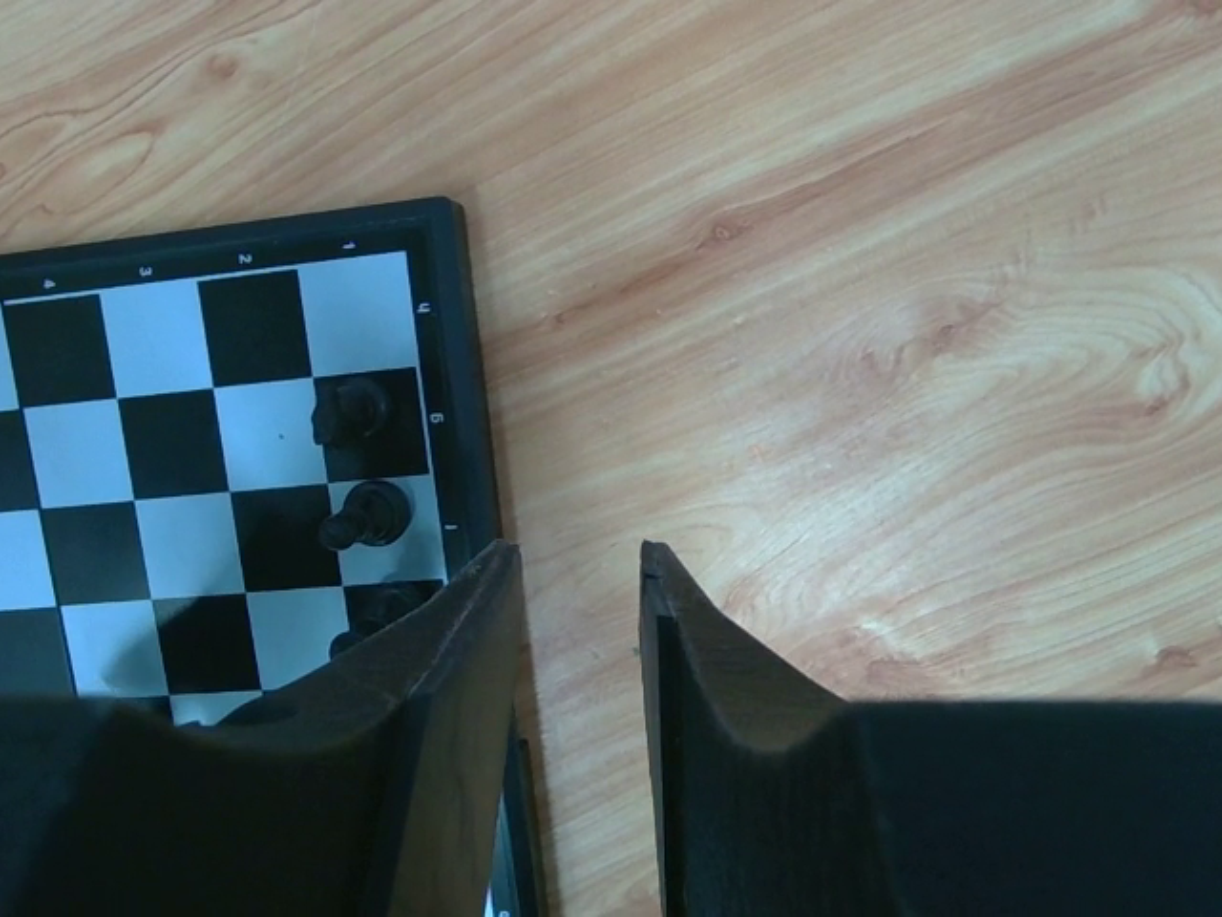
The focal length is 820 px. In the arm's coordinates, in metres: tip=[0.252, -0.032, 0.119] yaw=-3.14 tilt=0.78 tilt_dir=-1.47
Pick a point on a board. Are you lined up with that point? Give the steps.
Board: pixel (81, 482)
Spot straight below the gripper: (626, 486)
Gap right in the image ≈ -0.168 m
Gap up in the image ≈ 0.000 m
Image right, in the arm's axes = (cos(yaw), sin(yaw)) = (cos(-3.14), sin(-3.14)) = (-1.000, -0.002)
Image up, in the arm's axes = (-sin(yaw), cos(yaw)) = (0.002, -1.000)
Move = gap right · image right + gap up · image up = -0.168 · (-1.000, -0.002) + 0.000 · (0.002, -1.000) = (0.168, 0.000) m
New position = tip + move = (0.252, -0.032) + (0.168, 0.000) = (0.420, -0.032) m
Distance to move = √(0.168² + 0.000²) = 0.168 m
Lined up (within 0.02 m)? 0.168 ≥ 0.02, so no
